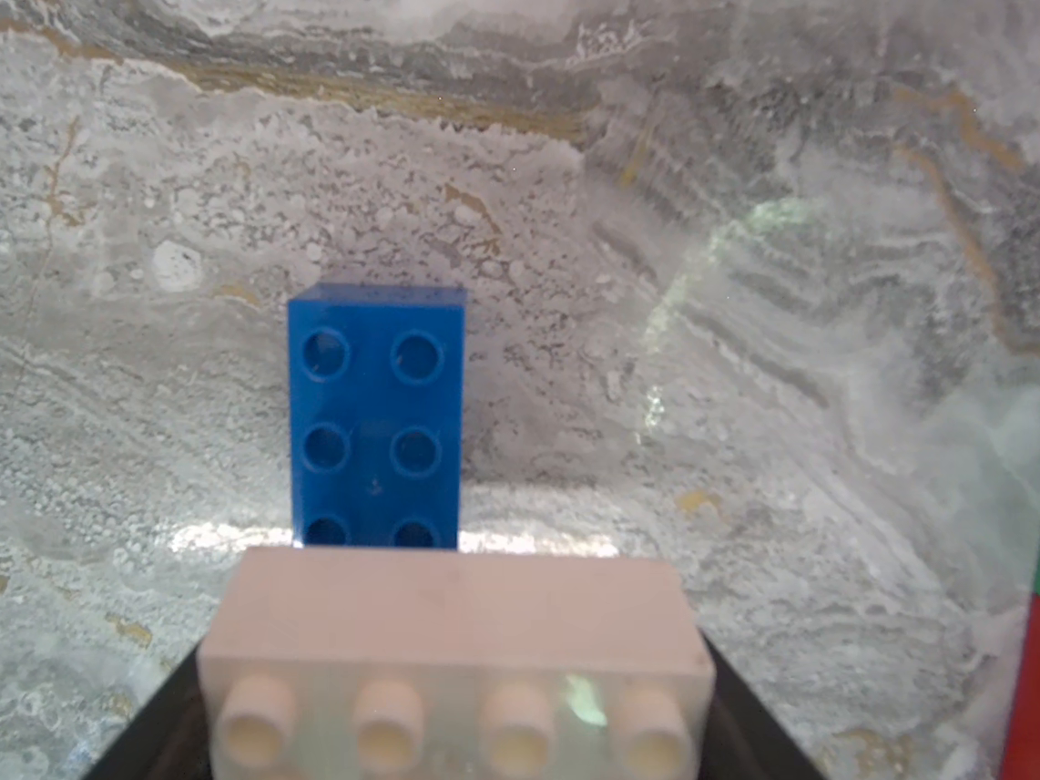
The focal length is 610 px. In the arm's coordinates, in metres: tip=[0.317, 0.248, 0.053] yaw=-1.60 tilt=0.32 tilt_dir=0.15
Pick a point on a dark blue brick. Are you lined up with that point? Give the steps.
Dark blue brick: at (376, 416)
Where the gripper would land: (449, 659)
Gap right in the image ~ -0.014 m
Gap up in the image ~ 0.030 m
Image right, in the arm's axes = (cos(yaw), sin(yaw)) = (cos(-1.60), sin(-1.60)) = (-0.029, -1.000)
Image up, in the arm's axes = (-sin(yaw), cos(yaw)) = (1.000, -0.029)
Move = gap right * image right + gap up * image up = -0.014 * (-0.029, -1.000) + 0.030 * (1.000, -0.029) = (0.030, 0.013) m
New position = tip + move = (0.317, 0.248) + (0.030, 0.013) = (0.347, 0.261) m
Distance to move = sqrt(0.030**2 + 0.013**2) = 0.033 m
Lined up (within 0.02 m)? 0.033 >= 0.02, so no
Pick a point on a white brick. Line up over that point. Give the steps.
White brick: at (455, 619)
Where the gripper would land: (449, 659)
Gap right in the image ~ 0.002 m
Gap up in the image ~ 0.018 m
Image right, in the arm's axes = (cos(yaw), sin(yaw)) = (cos(-1.60), sin(-1.60)) = (-0.029, -1.000)
Image up, in the arm's axes = (-sin(yaw), cos(yaw)) = (1.000, -0.029)
Move = gap right * image right + gap up * image up = 0.002 * (-0.029, -1.000) + 0.018 * (1.000, -0.029) = (0.018, -0.003) m
New position = tip + move = (0.317, 0.248) + (0.018, -0.003) = (0.335, 0.245) m
Distance to move = sqrt(0.018**2 + (-0.003)**2) = 0.018 m
Lined up to begin with (within 0.02 m)? 0.018 < 0.02, so yes
